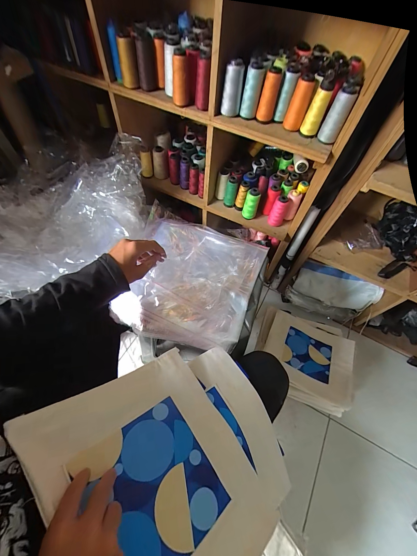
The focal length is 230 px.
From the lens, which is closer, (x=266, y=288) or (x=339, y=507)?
(x=339, y=507)

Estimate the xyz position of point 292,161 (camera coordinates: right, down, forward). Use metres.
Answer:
(0.312, -0.432, 0.860)

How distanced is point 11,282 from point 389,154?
3.379ft

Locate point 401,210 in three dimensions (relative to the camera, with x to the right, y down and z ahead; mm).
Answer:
(676, -235, 815)

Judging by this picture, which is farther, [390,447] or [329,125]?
[390,447]

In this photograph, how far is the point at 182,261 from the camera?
0.67 m

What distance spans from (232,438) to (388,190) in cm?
64.7

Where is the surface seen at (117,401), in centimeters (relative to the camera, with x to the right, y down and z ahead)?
(-12.9, 17.5, 33.0)

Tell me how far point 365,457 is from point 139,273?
1.03 metres

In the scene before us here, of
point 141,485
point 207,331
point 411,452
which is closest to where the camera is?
point 141,485

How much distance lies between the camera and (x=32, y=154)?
2.789 ft

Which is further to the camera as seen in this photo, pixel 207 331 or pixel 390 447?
pixel 390 447

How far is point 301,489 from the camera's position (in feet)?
2.58

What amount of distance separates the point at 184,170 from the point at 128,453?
0.84m

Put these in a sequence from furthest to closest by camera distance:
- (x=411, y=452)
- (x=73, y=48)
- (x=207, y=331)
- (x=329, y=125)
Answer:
(x=411, y=452)
(x=73, y=48)
(x=329, y=125)
(x=207, y=331)

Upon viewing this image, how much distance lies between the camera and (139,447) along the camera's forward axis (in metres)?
0.32

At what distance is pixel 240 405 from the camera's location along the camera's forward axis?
1.309ft

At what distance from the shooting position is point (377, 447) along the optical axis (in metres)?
0.86

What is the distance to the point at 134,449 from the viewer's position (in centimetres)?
31.2

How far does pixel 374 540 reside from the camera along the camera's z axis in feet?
2.32

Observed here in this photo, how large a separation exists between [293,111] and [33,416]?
776 millimetres

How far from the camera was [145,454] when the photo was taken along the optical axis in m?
0.31

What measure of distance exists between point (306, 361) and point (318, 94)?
733 mm
